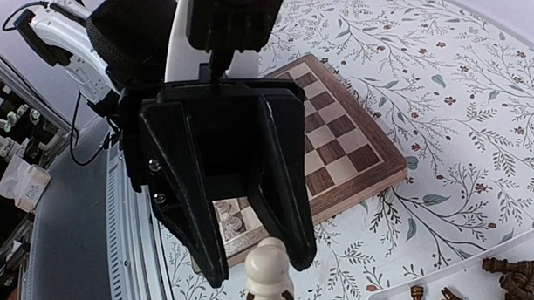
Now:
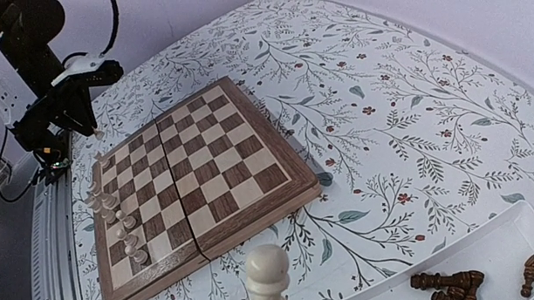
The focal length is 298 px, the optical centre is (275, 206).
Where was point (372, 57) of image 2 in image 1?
[451, 46]
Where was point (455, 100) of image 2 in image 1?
[528, 99]
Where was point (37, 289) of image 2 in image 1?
[114, 250]
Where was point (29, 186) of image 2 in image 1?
[100, 150]
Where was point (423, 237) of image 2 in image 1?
[495, 225]
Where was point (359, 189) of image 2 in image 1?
[442, 175]
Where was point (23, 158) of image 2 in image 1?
[91, 122]
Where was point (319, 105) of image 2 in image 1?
[404, 90]
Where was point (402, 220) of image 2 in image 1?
[478, 207]
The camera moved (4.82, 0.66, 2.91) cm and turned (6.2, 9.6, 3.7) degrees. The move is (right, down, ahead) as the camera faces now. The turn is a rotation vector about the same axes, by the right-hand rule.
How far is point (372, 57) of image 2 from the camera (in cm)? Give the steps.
In image 1: (451, 46)
Lens distortion: too large to triangulate
Depth ≈ 43.2 cm
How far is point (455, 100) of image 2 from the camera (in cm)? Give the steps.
In image 1: (528, 99)
Lens distortion: too large to triangulate
Depth ≈ 33.8 cm
